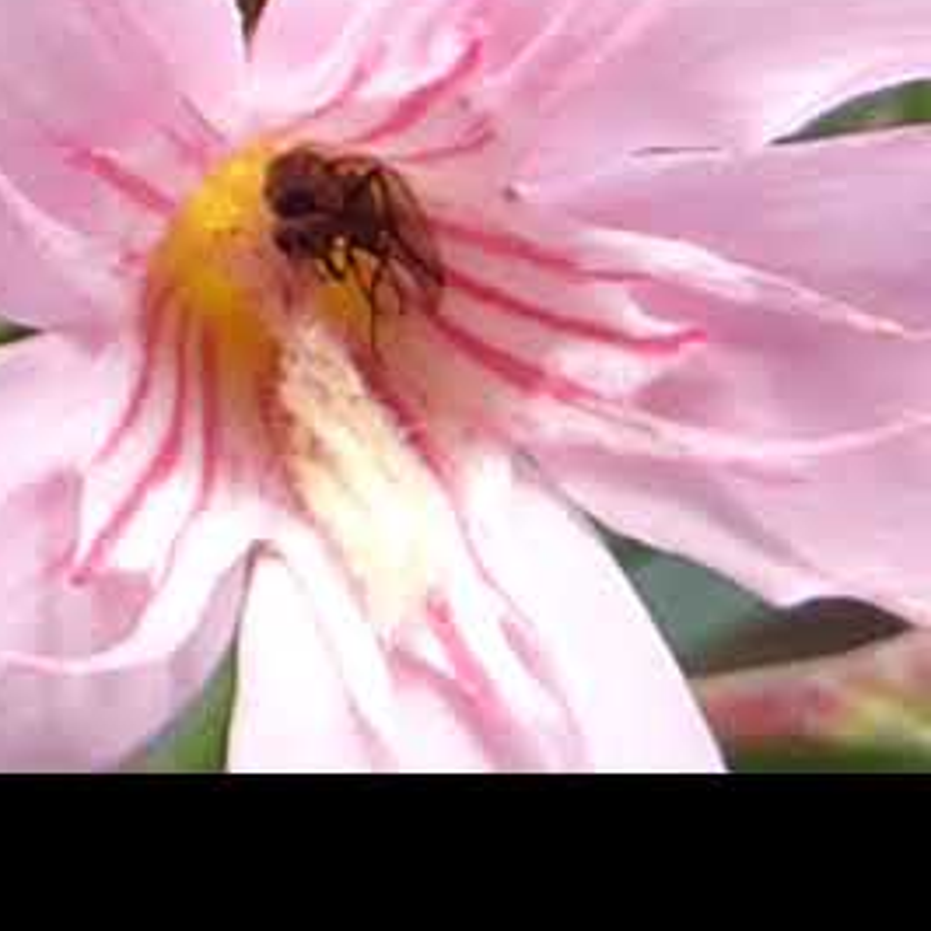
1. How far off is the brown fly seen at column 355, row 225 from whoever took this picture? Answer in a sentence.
The depth of the brown fly seen at column 355, row 225 is 15.7 centimetres.
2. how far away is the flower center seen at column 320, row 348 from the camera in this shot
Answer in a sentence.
The range from the camera to the flower center seen at column 320, row 348 is 15.8 centimetres.
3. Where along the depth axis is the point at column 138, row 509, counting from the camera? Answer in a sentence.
Looking through the camera, the point at column 138, row 509 is about 15.1 centimetres away.
